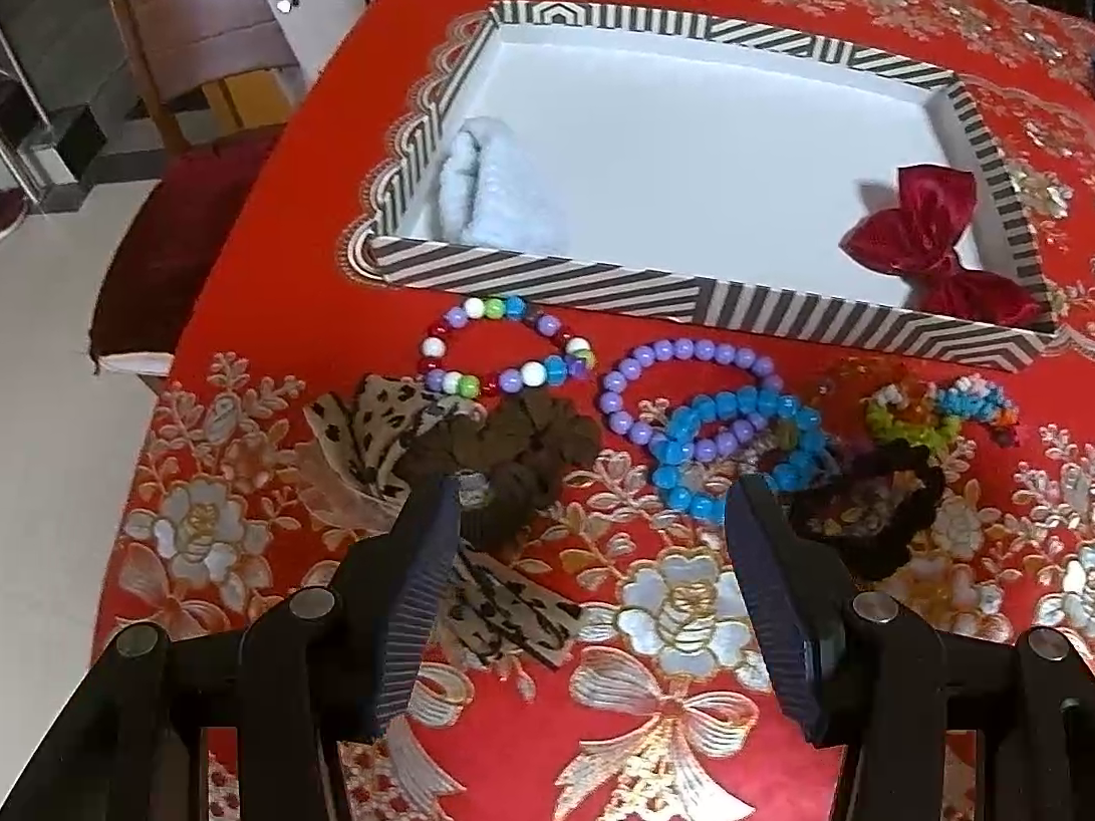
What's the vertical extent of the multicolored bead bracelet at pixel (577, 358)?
approx. 0.024 m

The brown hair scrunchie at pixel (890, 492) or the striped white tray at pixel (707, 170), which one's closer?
the brown hair scrunchie

